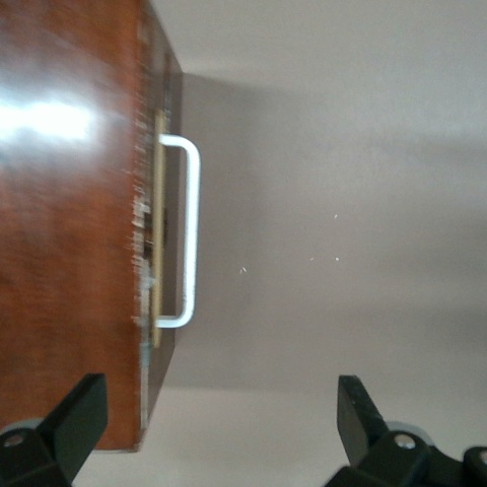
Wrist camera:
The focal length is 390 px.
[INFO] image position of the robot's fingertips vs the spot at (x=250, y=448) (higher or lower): higher
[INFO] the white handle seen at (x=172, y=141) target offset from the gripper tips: left: 5.1 centimetres, up: 13.6 centimetres, forward: 17.5 centimetres
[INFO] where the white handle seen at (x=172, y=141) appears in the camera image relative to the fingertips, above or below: above
